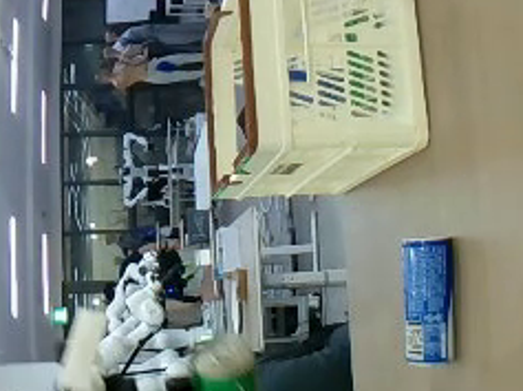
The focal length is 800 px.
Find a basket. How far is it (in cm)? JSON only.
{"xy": [316, 96], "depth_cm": 84.8}
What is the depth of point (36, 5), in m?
4.971
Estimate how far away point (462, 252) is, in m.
0.808
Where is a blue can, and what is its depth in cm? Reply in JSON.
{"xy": [429, 259], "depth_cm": 81.1}
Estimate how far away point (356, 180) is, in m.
1.078
